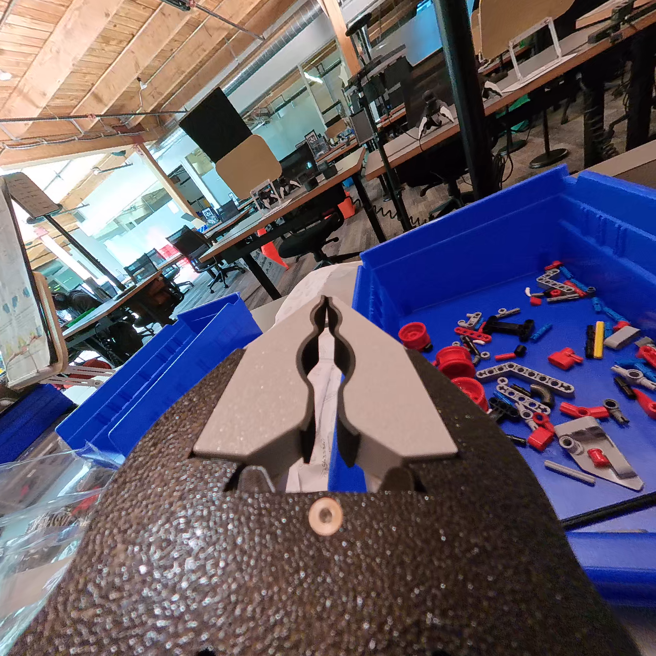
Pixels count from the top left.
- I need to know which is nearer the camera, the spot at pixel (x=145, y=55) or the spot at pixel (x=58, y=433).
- the spot at pixel (x=58, y=433)
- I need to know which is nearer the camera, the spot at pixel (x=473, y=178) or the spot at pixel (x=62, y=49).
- the spot at pixel (x=473, y=178)
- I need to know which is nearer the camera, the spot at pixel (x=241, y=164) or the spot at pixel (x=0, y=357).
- the spot at pixel (x=0, y=357)
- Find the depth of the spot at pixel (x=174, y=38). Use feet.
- 15.1 feet
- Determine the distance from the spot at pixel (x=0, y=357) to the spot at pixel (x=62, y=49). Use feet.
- 16.9 feet
